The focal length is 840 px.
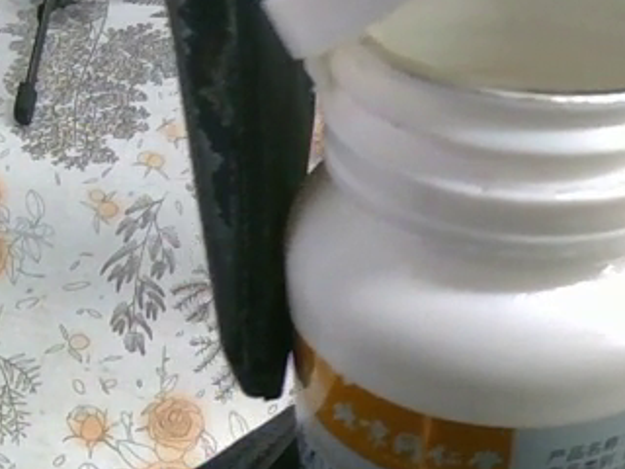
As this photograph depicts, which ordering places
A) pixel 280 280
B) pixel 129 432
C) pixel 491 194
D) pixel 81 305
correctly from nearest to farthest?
1. pixel 491 194
2. pixel 280 280
3. pixel 129 432
4. pixel 81 305

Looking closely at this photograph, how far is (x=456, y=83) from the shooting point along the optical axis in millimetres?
72

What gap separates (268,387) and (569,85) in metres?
0.049

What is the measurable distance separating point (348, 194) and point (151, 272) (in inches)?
16.34

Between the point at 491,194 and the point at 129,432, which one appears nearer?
the point at 491,194

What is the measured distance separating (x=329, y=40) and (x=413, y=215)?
0.057 feet

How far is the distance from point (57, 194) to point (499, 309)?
1.518 ft

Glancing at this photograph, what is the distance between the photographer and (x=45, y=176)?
51.7cm

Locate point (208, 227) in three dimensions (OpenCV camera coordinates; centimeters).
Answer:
(-1.0, 0.0, 9.3)

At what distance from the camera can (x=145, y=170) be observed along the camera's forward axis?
21.06 inches

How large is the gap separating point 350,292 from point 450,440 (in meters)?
0.018

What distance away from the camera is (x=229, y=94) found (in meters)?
0.089

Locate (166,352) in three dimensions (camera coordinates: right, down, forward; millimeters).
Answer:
(-73, 62, 458)

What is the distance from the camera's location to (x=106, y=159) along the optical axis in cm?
53.4

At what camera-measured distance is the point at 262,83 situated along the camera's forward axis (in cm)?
9.1

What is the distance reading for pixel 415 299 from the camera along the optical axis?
0.079 m

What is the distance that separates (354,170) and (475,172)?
13 mm

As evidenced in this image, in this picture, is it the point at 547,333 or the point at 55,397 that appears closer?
the point at 547,333

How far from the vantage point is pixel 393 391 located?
83 millimetres

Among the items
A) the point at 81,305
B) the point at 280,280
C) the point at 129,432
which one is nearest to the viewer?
the point at 280,280

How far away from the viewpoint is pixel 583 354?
0.249 feet

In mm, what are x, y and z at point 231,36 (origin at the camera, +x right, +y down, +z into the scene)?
(-7, -19, 88)

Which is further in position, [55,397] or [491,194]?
[55,397]
